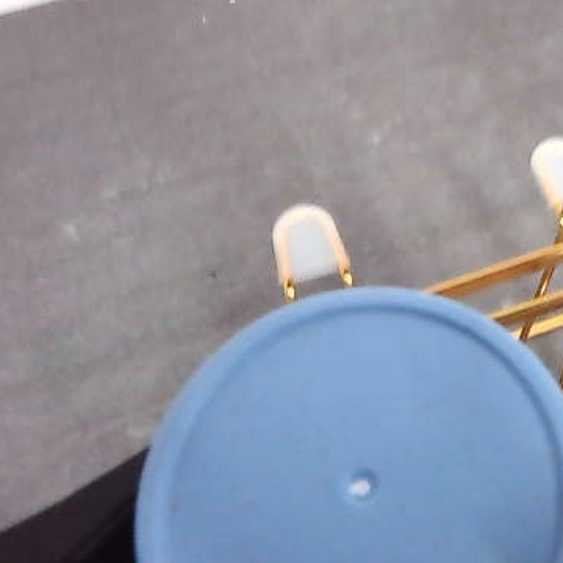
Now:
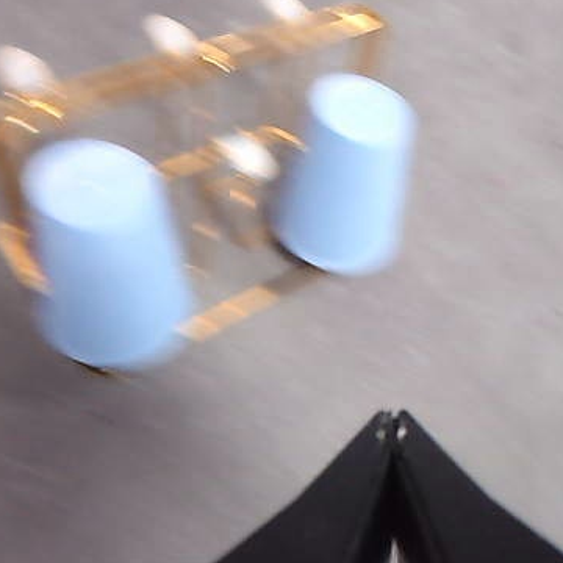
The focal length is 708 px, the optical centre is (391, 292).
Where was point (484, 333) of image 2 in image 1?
out of view
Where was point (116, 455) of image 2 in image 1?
out of view
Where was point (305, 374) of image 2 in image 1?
out of view
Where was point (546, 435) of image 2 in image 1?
out of view
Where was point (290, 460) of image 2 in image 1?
out of view
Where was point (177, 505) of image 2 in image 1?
out of view
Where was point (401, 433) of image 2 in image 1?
on the gripper
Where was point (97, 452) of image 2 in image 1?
out of view
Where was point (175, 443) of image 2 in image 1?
out of view
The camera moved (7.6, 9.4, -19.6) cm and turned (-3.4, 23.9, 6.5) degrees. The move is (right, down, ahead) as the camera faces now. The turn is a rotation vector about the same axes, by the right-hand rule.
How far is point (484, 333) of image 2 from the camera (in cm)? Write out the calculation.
Same point in image 1: out of view, so can't triangulate
Depth: about 54.2 cm
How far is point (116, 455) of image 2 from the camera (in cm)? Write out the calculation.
Same point in image 1: out of view, so can't triangulate
Depth: about 43.2 cm
